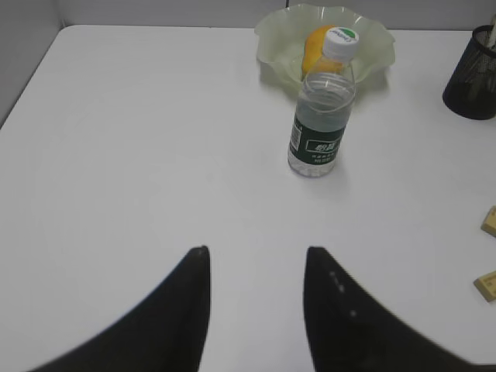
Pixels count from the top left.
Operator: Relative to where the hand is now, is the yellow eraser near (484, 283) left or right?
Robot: My answer: right.
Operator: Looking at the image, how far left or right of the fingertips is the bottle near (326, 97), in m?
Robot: Approximately 0.072 m right.
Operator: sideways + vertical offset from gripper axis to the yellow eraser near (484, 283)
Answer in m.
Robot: Move the gripper 0.219 m right and 0.152 m down.
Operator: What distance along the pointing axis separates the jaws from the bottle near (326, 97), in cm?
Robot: Estimated 27.5 cm.
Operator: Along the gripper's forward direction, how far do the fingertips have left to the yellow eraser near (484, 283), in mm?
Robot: Looks like 203 mm.
